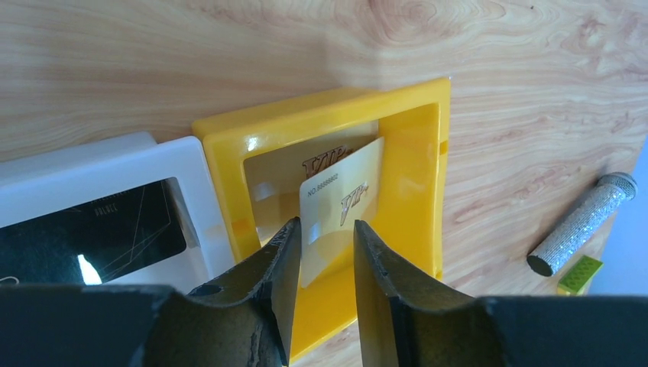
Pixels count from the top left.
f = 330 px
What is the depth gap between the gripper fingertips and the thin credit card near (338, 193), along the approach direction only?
0.8 inches
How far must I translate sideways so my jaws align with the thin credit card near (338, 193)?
right by 0.2 inches
